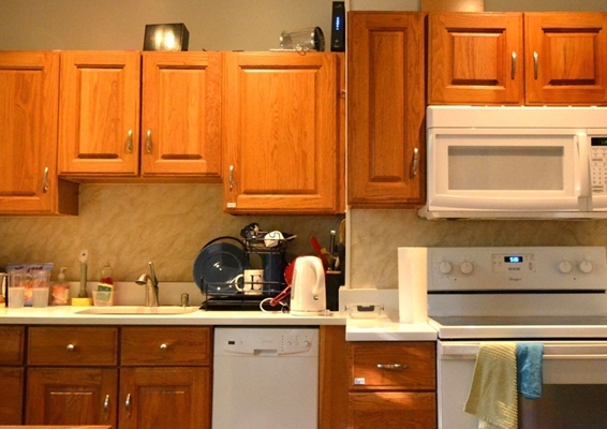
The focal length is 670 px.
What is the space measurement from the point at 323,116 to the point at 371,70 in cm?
38

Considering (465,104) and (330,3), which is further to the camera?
(330,3)

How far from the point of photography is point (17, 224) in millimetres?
3298

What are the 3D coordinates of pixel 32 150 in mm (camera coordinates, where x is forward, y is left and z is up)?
(3021, 1225, 288)

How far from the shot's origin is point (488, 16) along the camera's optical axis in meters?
2.71

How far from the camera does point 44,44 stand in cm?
337

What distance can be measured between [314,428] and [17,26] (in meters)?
2.45

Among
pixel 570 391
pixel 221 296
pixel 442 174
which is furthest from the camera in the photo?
pixel 221 296

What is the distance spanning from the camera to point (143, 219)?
10.8ft

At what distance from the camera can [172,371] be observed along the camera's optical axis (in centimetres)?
265

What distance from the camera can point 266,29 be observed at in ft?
11.1

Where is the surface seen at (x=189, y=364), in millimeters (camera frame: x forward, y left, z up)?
(2660, 455, -596)

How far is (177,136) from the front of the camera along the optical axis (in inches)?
118

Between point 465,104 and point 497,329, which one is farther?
point 465,104

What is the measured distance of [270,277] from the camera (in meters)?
3.02

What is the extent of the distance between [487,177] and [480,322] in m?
0.54

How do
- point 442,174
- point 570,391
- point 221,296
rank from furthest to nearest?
1. point 221,296
2. point 442,174
3. point 570,391

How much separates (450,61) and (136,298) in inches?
70.8

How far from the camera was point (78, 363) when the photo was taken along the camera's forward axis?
104 inches

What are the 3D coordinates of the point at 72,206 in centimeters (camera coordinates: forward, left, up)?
(323, 112, 4)

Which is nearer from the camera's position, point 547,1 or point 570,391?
point 570,391

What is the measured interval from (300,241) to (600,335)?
1.47 m

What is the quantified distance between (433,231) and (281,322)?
30.7 inches
